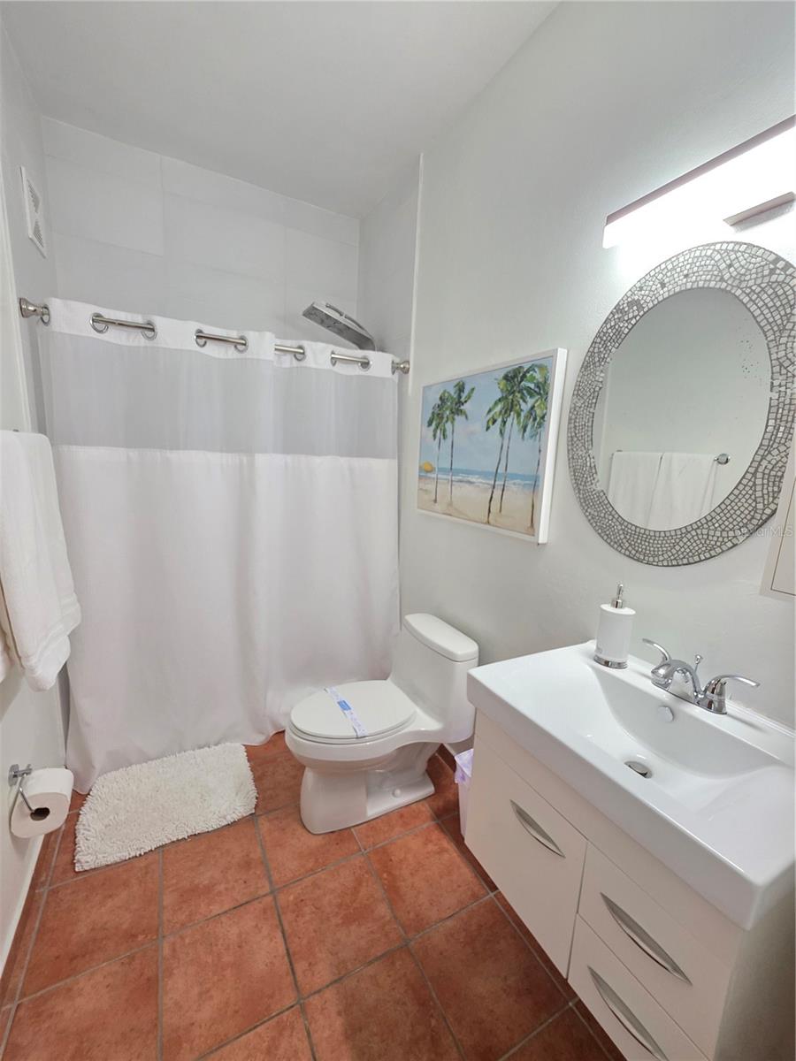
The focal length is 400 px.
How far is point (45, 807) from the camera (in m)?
1.105
